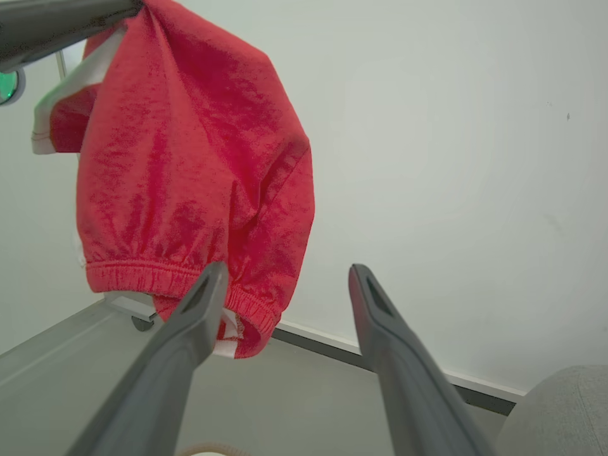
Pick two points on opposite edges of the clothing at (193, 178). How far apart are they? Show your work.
Physical size: about 18.1 cm
Edge pixels: (45, 96), (306, 242)
Apparent size = sqrt((306 - 45)^2 + (242 - 96)^2) = 299 px
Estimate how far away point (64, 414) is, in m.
0.687
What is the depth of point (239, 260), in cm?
19.9
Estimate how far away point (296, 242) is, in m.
0.196
